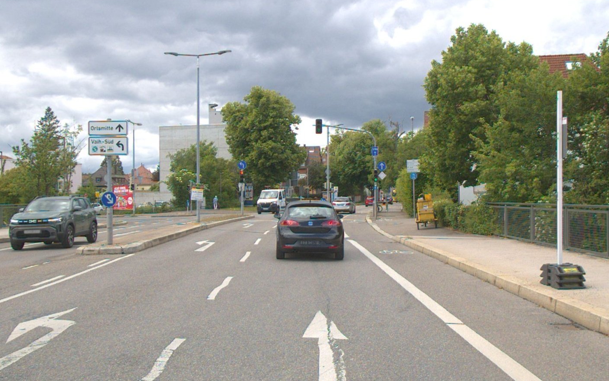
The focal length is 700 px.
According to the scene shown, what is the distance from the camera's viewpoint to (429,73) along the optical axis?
28400mm

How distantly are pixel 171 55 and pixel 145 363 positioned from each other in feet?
101

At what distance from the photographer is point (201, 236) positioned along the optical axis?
91.0ft

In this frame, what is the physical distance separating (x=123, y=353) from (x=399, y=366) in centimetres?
270

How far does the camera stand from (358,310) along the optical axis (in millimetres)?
9998

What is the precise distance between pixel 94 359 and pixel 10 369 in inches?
29.4

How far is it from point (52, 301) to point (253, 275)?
4.50 m

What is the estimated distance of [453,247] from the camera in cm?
1983

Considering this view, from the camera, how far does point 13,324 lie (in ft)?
28.1

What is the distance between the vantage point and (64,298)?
11.0 metres

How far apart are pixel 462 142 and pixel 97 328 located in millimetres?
21644

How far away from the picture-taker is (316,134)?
49085mm

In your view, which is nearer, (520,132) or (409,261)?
(409,261)

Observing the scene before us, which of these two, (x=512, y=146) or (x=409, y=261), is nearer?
(x=409, y=261)

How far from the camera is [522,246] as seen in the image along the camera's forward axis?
19.2 meters

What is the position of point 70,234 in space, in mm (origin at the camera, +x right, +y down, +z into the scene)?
(-7533, 1362, 22628)

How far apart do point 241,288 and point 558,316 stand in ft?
17.4

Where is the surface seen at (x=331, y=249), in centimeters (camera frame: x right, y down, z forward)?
(63, 132, 1641)

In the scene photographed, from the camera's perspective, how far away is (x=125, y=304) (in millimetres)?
10208

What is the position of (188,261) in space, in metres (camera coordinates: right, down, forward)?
(-2.84, 1.66, 17.20)

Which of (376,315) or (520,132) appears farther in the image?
(520,132)

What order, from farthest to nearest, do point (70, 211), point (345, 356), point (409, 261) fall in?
point (70, 211) > point (409, 261) > point (345, 356)

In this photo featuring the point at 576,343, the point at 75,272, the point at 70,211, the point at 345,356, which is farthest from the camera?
the point at 70,211
